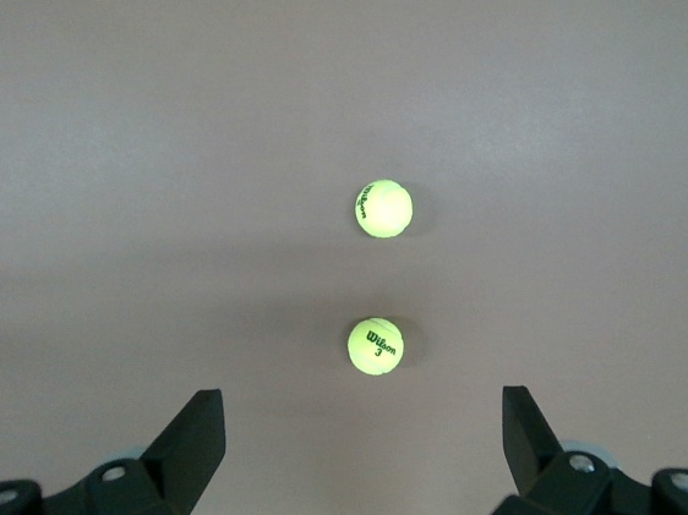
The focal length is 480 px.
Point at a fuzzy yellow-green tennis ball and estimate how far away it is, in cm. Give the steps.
Location: (376, 346)
Opposite edges: (375, 318), (375, 374)
Apparent span = 374 - 318 = 56 px
True span ≈ 6.7 cm
Distance from the camera = focal length * true span / apparent span = 480 * 6.7 / 56 = 57.4 cm
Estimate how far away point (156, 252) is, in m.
0.624
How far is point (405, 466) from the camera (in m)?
0.635
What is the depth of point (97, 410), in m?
0.653
